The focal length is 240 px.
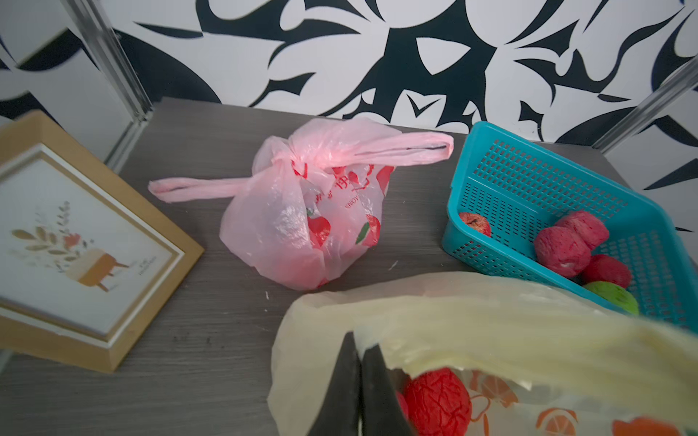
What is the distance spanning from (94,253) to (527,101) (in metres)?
0.829

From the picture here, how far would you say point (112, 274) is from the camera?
0.248m

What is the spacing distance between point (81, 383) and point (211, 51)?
47.6 cm

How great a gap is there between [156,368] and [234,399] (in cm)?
9.2

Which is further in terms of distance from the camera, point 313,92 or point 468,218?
point 313,92

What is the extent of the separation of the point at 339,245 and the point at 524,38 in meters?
0.556

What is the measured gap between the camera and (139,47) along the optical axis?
42.9 centimetres

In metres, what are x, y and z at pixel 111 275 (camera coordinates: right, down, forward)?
(-0.248, 0.062, 0.248)

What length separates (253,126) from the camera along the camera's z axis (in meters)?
0.502

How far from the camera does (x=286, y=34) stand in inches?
17.13

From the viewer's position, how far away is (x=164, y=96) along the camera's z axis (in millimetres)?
491

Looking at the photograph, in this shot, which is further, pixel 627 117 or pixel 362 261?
pixel 627 117

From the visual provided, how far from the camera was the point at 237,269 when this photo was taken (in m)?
0.338

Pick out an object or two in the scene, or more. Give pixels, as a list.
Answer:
- apple [438,400]

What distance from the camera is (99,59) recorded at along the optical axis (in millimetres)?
399

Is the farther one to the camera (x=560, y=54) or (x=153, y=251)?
(x=560, y=54)

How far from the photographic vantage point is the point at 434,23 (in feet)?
1.489

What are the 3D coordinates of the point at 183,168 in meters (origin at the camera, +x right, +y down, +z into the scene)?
(-0.294, -0.067, 0.417)
